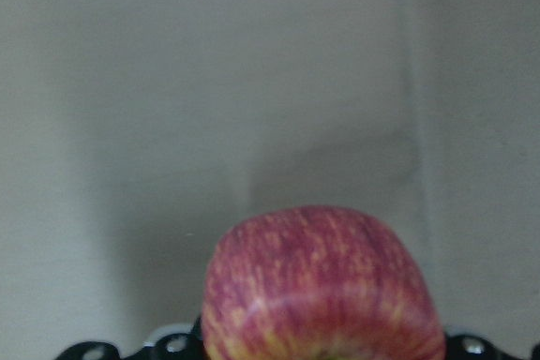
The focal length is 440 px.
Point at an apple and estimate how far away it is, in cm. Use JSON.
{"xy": [317, 298], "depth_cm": 10.1}
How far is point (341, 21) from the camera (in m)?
0.190
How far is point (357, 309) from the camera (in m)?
0.101
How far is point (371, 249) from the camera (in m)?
0.110
